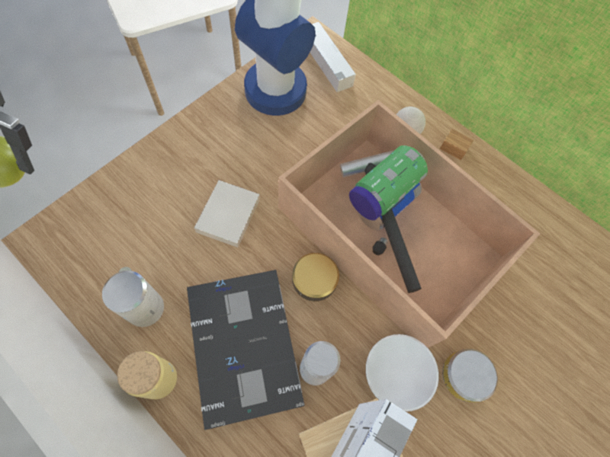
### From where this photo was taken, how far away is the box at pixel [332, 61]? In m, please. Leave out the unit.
0.985

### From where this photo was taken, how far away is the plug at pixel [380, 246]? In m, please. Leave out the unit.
0.824

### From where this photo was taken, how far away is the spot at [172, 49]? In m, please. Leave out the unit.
2.091

